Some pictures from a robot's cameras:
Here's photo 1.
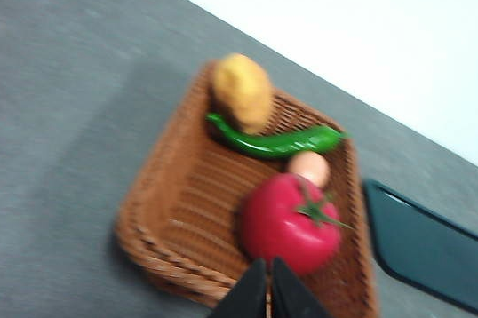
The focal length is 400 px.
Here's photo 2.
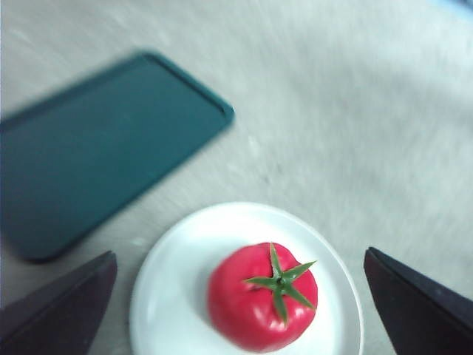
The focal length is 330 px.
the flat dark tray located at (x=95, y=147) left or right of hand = Left.
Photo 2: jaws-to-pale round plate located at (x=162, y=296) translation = Left 6.6 centimetres, down 11.6 centimetres and forward 11.9 centimetres.
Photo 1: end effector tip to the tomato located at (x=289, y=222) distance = 17.8 centimetres.
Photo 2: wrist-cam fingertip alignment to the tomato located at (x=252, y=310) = Right 0.6 centimetres and down 9.1 centimetres.
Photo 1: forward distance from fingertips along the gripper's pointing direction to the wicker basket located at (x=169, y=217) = 18.8 centimetres.
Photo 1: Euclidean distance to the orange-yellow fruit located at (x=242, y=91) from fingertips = 28.4 centimetres.
